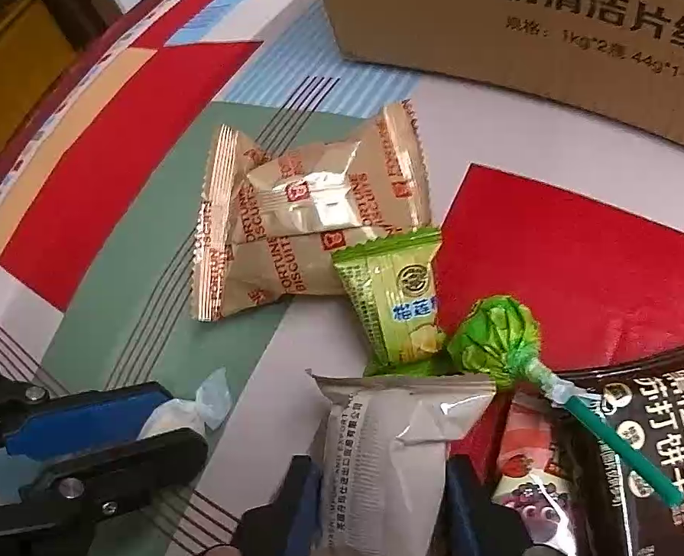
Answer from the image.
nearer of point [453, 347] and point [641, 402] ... Point [641, 402].
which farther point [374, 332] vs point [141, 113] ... Point [141, 113].
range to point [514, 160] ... 16.8 cm.
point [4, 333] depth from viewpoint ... 20.9 cm.
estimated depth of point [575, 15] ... 13.1 cm.
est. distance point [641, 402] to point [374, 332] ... 7.6 cm.
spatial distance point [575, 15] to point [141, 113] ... 23.8 cm.
